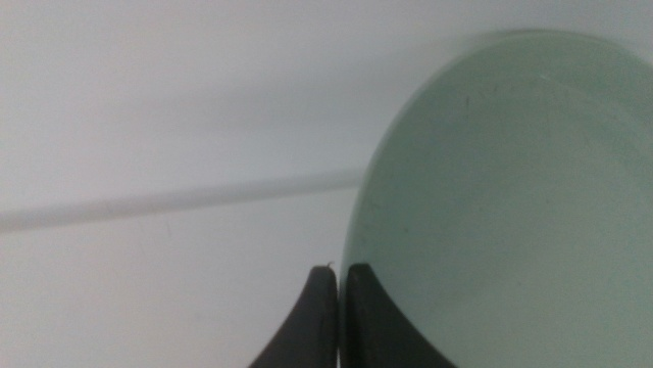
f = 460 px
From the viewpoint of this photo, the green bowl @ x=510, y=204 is 16.8 centimeters away.
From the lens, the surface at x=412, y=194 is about 15.8 centimeters away.
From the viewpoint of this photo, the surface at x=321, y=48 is 23.8 centimeters away.
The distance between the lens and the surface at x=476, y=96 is 16.6 centimeters.
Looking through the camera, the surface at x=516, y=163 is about 16.9 centimeters away.
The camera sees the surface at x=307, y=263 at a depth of 26.6 centimeters.
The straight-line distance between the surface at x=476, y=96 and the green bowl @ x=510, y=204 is 4.1 centimeters.
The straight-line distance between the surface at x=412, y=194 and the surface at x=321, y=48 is 11.3 centimeters.
